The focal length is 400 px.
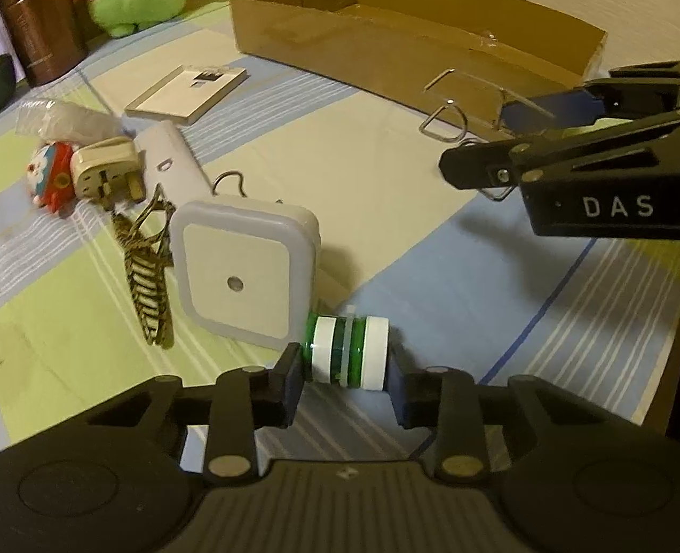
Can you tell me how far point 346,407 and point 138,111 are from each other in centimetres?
30.3

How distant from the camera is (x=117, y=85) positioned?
0.35 metres

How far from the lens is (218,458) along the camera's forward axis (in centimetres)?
6.4

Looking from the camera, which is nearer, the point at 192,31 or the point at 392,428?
the point at 392,428

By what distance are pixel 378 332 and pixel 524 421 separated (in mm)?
73

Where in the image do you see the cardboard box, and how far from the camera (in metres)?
(411, 39), 0.237 metres

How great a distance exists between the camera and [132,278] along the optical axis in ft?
0.59

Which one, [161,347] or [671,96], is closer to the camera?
[671,96]

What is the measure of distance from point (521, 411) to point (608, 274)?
0.547 feet

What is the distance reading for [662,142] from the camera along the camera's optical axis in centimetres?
7.7

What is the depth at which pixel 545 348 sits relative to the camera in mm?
172

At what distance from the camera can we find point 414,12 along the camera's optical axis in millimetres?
410

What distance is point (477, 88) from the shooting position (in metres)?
0.24

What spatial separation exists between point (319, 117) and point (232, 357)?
0.637ft

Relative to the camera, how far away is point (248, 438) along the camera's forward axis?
0.236 ft

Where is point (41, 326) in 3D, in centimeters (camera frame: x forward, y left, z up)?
(18.3, 17.3, -3.2)

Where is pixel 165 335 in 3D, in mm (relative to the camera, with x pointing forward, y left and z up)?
(182, 86, -30)

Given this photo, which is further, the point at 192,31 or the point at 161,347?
the point at 192,31
